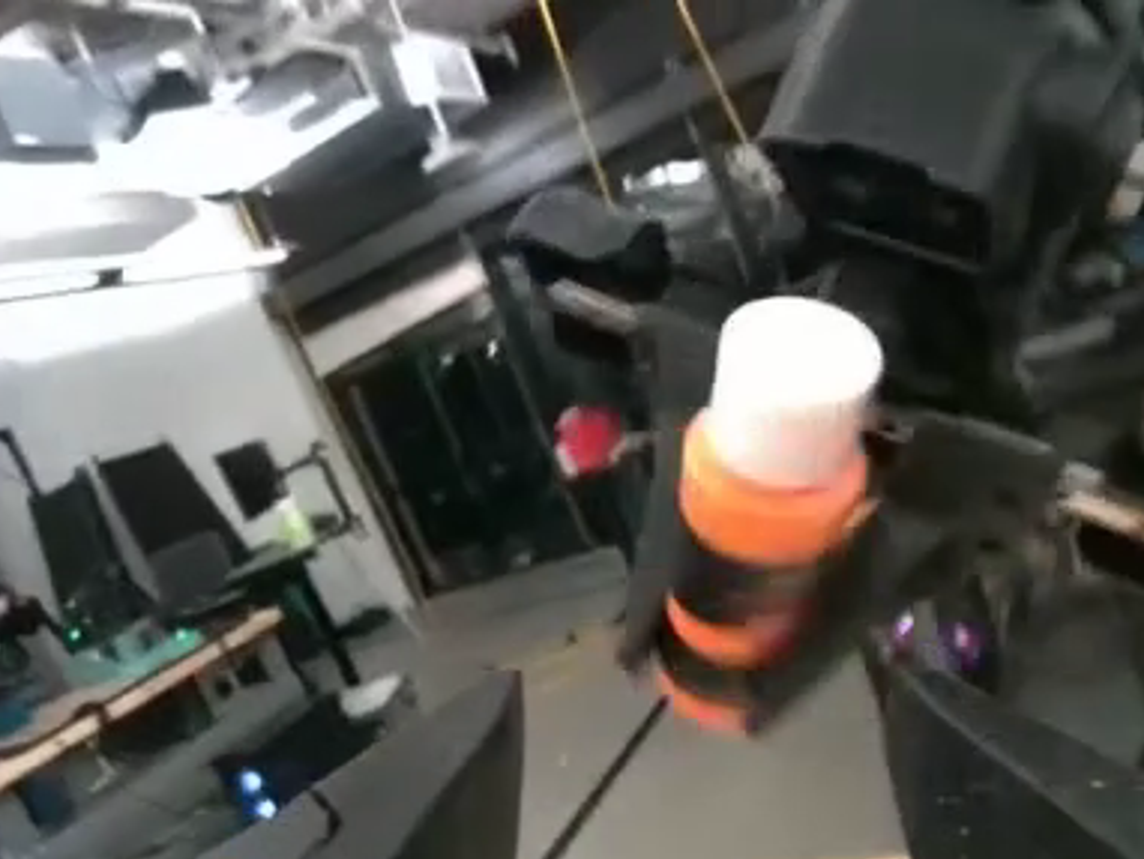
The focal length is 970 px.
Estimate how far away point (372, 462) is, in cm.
592.3
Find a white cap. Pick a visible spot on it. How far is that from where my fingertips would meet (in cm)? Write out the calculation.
Where the fingertips would meet: pixel (721, 718), depth ~ 11.0 cm
White cap: pixel (801, 360), depth ~ 15.5 cm
Ahead = object depth - fingertip depth = 15.5 - 11.0 = 4.5 cm
Right of the fingertips ~ 1.7 cm
Down from the fingertips ~ -4.9 cm
Total distance = sqrt(ahead**2 + right**2 + down**2) = sqrt(4.5**2 + 1.7**2 + (-4.9)**2) = 6.9 cm
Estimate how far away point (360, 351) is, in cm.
570.3
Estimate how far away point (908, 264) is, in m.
0.203
